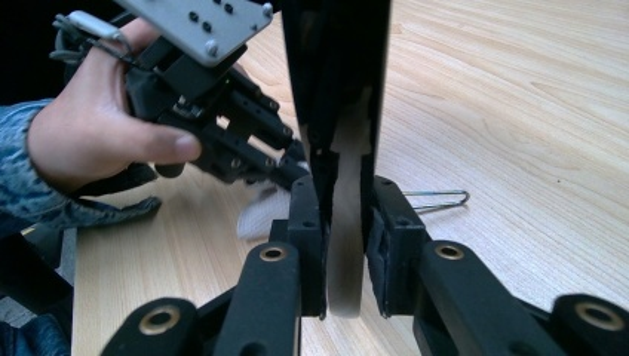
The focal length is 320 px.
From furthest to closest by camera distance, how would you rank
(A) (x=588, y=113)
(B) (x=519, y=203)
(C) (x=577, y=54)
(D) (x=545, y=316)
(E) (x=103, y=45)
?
(C) (x=577, y=54) > (A) (x=588, y=113) > (B) (x=519, y=203) > (E) (x=103, y=45) > (D) (x=545, y=316)

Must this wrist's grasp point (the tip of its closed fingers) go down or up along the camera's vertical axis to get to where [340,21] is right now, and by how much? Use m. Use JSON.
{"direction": "up", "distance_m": 0.031}

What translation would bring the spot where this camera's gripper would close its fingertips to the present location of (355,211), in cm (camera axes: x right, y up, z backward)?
(0.1, -0.2, 3.2)

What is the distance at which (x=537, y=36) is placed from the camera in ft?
1.05

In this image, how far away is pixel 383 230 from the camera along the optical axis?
78 millimetres

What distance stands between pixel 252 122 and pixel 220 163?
0.04 metres

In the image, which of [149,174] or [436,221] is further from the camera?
[149,174]

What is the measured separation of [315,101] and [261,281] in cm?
3.5

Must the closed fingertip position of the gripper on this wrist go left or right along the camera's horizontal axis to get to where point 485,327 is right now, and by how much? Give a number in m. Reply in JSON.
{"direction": "right", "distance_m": 0.018}

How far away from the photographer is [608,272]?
17.0cm

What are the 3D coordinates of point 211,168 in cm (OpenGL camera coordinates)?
(-6.3, 0.6, -19.9)

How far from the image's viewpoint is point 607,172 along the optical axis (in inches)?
8.12

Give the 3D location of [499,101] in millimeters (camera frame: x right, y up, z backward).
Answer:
(158, 65, -273)

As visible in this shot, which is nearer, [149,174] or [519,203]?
[519,203]

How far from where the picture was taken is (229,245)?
248mm

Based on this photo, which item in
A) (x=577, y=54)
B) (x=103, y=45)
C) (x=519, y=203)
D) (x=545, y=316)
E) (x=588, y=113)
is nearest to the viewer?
(x=545, y=316)

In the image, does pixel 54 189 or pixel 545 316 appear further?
pixel 54 189

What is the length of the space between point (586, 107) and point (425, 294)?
0.27 m

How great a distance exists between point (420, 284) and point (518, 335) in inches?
1.01

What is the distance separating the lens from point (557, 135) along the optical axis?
0.771 feet

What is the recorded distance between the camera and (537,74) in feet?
0.93

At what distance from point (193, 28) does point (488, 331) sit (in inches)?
6.25

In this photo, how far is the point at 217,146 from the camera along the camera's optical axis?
192mm

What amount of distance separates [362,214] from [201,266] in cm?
19.6

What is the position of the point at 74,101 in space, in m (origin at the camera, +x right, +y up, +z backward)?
(-0.136, 0.043, -0.183)

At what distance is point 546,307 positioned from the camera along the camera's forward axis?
6.54 inches

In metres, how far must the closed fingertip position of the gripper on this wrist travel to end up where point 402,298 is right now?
0.04
